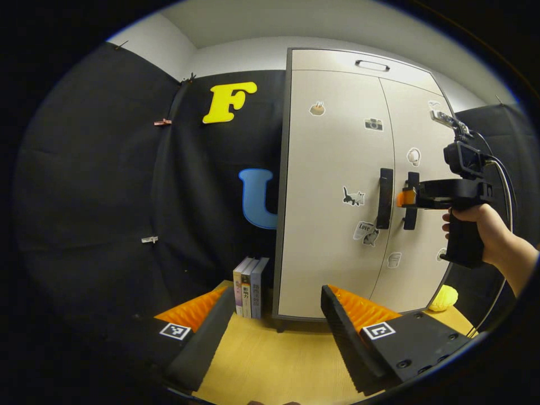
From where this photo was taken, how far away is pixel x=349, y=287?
Approx. 38.9 cm.
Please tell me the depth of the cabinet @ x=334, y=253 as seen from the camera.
Approx. 39.3 cm.
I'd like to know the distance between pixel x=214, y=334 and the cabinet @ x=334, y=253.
Approx. 36.7 cm.
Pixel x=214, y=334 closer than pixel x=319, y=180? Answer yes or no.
Yes.
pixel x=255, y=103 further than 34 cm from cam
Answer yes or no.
Yes.
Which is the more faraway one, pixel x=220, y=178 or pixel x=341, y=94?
Pixel x=220, y=178.
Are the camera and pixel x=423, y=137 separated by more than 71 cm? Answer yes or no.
No.
